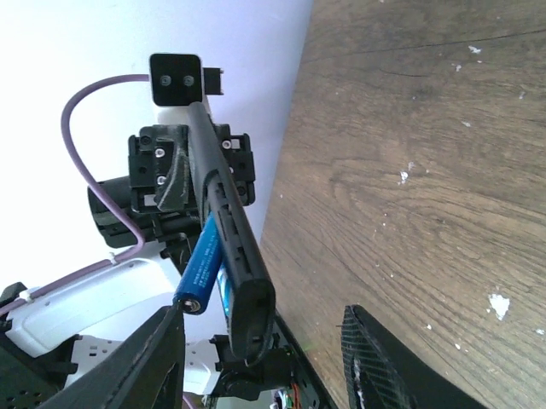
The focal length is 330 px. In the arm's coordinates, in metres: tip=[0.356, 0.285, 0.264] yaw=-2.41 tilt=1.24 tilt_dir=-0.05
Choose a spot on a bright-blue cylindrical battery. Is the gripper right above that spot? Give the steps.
Bright-blue cylindrical battery: at (196, 285)
Going straight down, the gripper lands at: (276, 324)
Gap right in the picture ≈ 0.000 m
Gap up in the picture ≈ 0.011 m
Picture right, in the arm's axes = (cos(yaw), sin(yaw)) = (cos(-2.41), sin(-2.41)) = (-0.744, -0.668)
Picture up, in the arm's axes = (-sin(yaw), cos(yaw)) = (0.668, -0.744)
Move = gap right · picture right + gap up · picture up = 0.000 · (-0.744, -0.668) + 0.011 · (0.668, -0.744) = (0.007, -0.008) m
New position = tip + move = (0.356, 0.285) + (0.007, -0.008) = (0.363, 0.277) m
Length of the move = √(0.007² + (-0.008)²) = 0.011 m
Lined up (within 0.02 m)? 0.011 < 0.02, so yes
